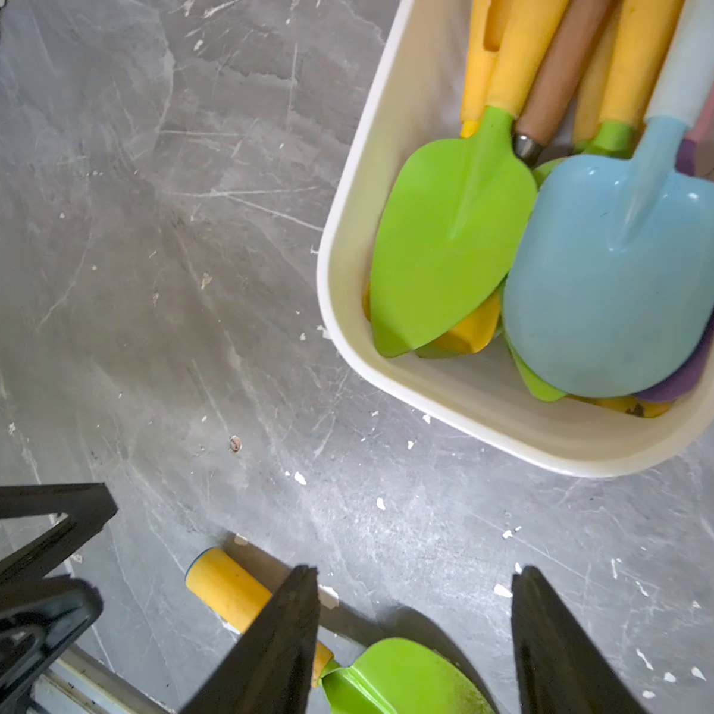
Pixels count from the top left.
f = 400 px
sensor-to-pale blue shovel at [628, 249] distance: 163 mm
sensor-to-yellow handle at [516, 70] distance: 167 mm
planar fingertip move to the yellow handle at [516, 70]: Right by 44 mm, then up by 113 mm
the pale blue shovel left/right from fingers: Right by 88 mm
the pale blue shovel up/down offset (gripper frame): Up by 52 mm
